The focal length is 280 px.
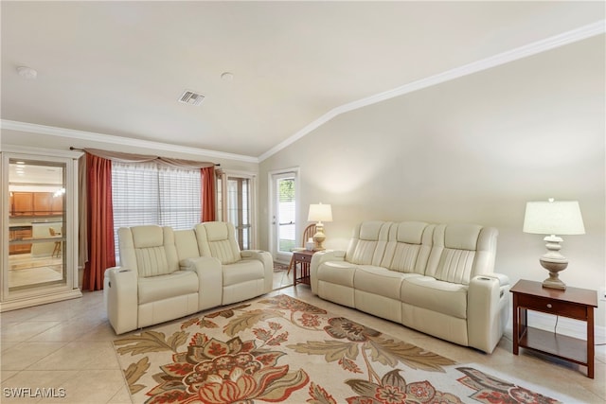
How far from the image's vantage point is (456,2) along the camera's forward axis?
2262 mm

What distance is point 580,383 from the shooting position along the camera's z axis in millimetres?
1990

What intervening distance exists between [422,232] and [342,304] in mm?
1320

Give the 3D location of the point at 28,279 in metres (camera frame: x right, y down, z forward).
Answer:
(-3.49, 0.99, 3.58)

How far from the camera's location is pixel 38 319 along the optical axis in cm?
310

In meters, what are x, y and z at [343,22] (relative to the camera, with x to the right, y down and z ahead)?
(0.36, -1.60, 2.51)

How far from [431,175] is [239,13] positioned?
283cm

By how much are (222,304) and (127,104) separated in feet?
9.28

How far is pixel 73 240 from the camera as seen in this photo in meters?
3.77

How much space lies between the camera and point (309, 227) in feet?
16.8

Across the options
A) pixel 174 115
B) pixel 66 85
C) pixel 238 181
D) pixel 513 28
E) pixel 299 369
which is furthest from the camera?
pixel 238 181

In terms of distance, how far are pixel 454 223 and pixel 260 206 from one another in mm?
4052

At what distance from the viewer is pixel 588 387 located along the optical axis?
195 centimetres

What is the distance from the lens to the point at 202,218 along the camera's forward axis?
5457mm

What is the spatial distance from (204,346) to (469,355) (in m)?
2.30

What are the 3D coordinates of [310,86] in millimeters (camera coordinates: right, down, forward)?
(95, -1545, 3760)

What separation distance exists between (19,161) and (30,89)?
954 mm

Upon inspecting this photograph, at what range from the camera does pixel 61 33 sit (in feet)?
7.95

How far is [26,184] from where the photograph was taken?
11.6 feet

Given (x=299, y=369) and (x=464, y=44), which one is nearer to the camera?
(x=299, y=369)

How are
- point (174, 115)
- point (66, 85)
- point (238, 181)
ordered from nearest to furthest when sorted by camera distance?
point (66, 85)
point (174, 115)
point (238, 181)

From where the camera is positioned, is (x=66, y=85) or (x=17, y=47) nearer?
(x=17, y=47)

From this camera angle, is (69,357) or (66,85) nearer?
(69,357)
